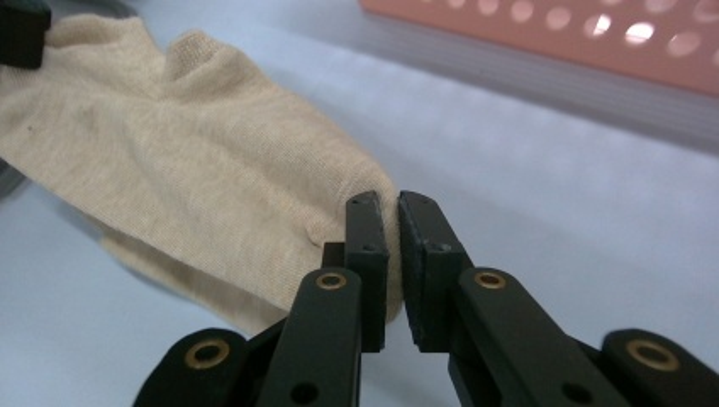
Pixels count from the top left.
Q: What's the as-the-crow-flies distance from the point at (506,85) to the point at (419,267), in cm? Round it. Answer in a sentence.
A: The distance of the point at (506,85) from the point at (419,267) is about 13 centimetres.
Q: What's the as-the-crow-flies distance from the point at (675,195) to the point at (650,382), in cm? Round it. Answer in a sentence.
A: The distance of the point at (675,195) from the point at (650,382) is about 12 centimetres.
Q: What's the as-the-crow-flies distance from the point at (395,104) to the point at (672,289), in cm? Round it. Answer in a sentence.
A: The distance of the point at (395,104) from the point at (672,289) is about 13 centimetres.
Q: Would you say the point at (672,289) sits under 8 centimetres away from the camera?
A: No
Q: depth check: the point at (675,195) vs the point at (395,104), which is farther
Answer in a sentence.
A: Comparing the point at (395,104) and the point at (675,195), the more distant object is the point at (395,104).
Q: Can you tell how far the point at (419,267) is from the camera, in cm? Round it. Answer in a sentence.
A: The distance from the camera to the point at (419,267) comes out to 8 centimetres.
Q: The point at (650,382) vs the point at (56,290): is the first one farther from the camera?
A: No
